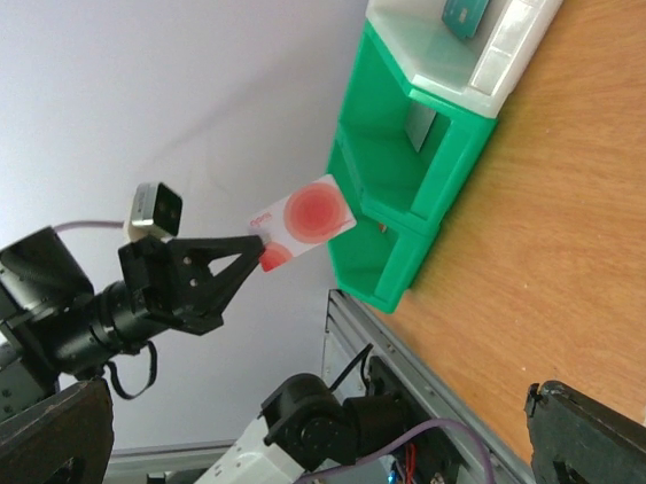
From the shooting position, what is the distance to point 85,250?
646 millimetres

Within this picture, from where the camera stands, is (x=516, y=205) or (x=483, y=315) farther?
(x=483, y=315)

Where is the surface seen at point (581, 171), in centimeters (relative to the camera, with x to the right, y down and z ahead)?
(16.3, -4.5, 28.6)

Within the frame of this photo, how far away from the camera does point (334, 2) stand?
0.663 m

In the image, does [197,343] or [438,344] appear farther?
[197,343]

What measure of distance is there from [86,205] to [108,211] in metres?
0.030

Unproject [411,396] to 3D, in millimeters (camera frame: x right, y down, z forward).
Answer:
(95, 166, 484)

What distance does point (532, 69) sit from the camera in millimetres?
327

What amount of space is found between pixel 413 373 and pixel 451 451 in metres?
0.098

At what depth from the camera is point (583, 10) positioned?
286mm

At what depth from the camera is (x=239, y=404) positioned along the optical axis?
31.33 inches

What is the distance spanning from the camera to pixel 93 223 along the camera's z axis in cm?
62.8

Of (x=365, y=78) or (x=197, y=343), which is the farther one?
(x=197, y=343)

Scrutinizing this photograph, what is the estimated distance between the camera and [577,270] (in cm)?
28.7

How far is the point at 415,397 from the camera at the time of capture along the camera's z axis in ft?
1.565

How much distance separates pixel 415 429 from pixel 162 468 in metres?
0.524

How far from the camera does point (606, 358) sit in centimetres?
26.6

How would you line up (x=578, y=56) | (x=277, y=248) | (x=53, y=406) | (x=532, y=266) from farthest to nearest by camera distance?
(x=277, y=248) → (x=532, y=266) → (x=578, y=56) → (x=53, y=406)

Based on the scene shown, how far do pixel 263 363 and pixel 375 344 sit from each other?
0.274m

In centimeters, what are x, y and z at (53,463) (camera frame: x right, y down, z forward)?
(-4.5, 3.7, 7.3)

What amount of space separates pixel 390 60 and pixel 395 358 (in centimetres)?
32.9

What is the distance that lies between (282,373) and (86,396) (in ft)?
2.453

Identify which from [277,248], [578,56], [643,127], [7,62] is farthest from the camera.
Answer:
[7,62]
